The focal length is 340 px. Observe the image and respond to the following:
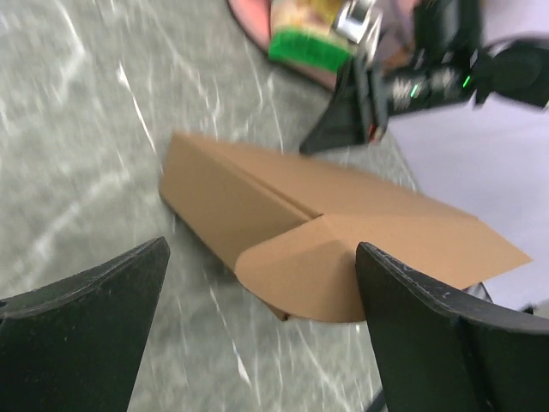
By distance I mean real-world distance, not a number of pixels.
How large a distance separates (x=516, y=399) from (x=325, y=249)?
0.338 ft

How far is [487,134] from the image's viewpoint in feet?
2.22

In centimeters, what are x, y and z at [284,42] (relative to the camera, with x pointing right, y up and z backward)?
(1.6, 23.5, -47.3)

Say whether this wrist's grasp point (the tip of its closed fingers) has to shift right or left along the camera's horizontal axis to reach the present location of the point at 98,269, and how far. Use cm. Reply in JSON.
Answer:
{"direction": "left", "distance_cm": 5.0}

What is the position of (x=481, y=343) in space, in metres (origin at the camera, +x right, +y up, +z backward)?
(0.037, -0.024, -0.059)

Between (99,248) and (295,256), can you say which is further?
(99,248)

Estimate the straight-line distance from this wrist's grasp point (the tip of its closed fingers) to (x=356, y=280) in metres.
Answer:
0.04

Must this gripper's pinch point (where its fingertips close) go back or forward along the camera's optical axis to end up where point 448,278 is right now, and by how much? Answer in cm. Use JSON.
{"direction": "forward", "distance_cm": 3.5}

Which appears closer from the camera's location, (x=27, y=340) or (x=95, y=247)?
(x=27, y=340)

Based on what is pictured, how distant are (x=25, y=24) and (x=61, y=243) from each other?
0.658ft

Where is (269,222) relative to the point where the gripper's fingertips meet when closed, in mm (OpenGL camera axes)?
(4, 9, -44)

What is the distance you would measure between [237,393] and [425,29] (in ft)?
1.34

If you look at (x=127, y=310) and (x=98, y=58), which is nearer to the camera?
(x=127, y=310)

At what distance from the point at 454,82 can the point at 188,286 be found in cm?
35.2

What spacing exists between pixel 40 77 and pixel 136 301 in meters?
0.26

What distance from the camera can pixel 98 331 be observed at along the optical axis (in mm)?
92

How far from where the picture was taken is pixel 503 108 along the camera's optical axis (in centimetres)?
65.2

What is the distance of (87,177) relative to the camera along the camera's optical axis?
10.63 inches

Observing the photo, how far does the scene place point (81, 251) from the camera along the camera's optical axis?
24.6 centimetres

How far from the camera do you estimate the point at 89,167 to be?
27.4 cm

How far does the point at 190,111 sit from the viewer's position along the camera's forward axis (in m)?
0.38

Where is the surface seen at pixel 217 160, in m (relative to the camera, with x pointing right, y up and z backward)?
(-0.039, 0.033, -0.237)

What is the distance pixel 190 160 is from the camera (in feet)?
0.87

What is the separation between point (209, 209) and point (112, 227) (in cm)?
8.8

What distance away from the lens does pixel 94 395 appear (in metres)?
0.09

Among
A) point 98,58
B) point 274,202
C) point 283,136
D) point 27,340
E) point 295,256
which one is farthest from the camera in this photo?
point 283,136

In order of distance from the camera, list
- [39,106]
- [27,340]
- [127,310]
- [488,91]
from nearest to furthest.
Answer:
[27,340] → [127,310] → [39,106] → [488,91]
